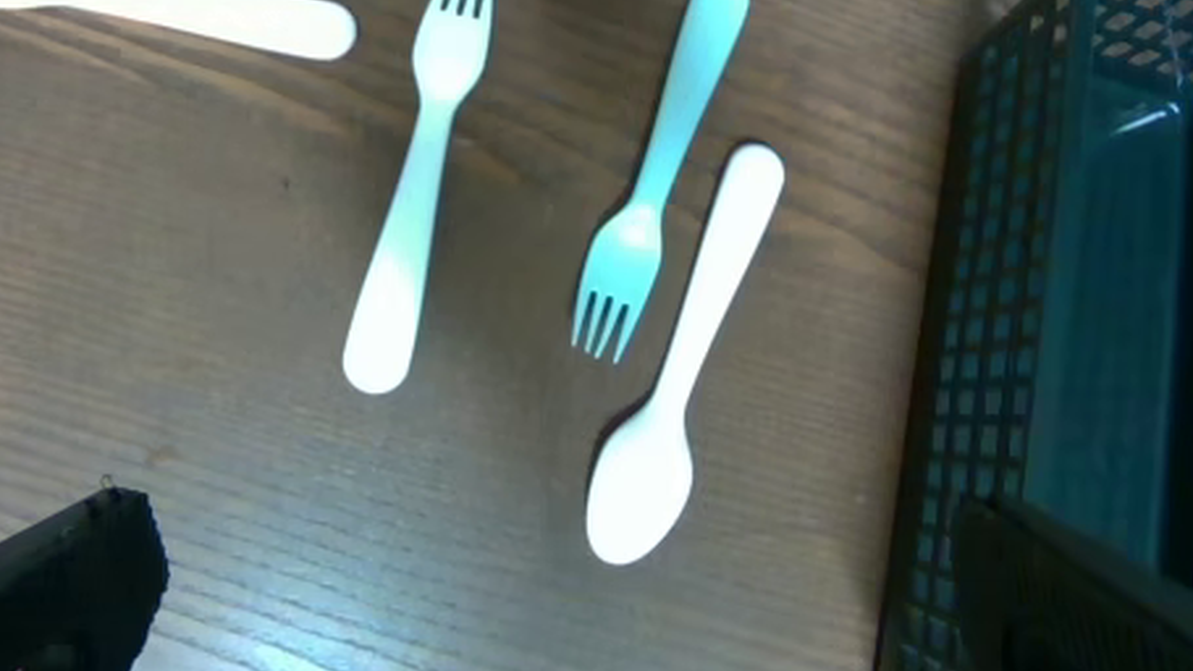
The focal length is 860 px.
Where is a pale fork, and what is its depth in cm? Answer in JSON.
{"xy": [449, 51], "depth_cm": 31.2}
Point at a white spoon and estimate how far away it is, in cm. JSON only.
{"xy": [641, 473], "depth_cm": 29.3}
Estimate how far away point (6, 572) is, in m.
0.074
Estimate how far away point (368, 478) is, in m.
0.287
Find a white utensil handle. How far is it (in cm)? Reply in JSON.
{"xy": [753, 182], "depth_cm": 32.0}
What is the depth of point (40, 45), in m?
0.299
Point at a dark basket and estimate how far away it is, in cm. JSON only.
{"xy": [1149, 370], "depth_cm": 32.8}
